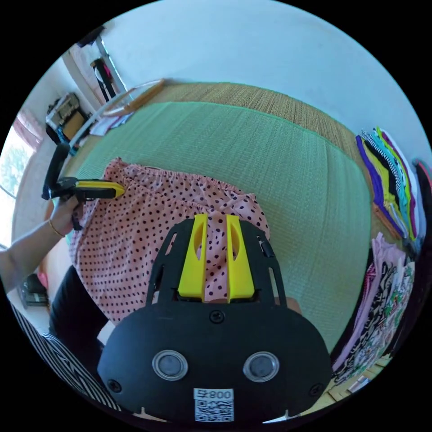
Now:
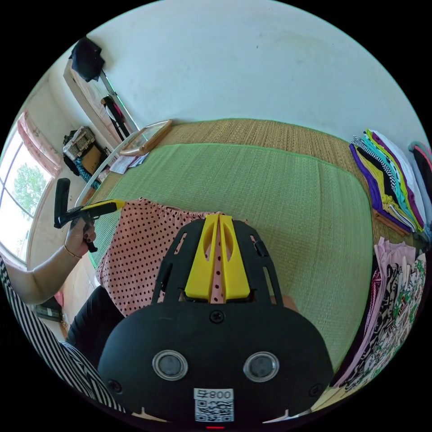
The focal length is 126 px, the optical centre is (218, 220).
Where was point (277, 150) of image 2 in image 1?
[284, 120]
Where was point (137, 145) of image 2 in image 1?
[122, 105]
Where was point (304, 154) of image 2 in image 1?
[312, 131]
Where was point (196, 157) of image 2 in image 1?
[189, 115]
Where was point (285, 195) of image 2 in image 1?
[291, 167]
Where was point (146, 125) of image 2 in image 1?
[135, 85]
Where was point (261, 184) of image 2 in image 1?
[265, 151]
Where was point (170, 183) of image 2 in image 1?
[155, 142]
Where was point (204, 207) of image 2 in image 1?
[194, 168]
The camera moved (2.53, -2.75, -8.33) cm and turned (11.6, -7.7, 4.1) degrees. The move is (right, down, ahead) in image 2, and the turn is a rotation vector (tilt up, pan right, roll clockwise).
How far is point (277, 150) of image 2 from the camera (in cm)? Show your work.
Same point in image 1: (284, 120)
Lens distortion: too large to triangulate
Estimated depth ≈ 53.5 cm
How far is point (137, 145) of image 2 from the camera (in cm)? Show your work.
Same point in image 1: (122, 105)
Lens distortion: too large to triangulate
Estimated depth ≈ 88.9 cm
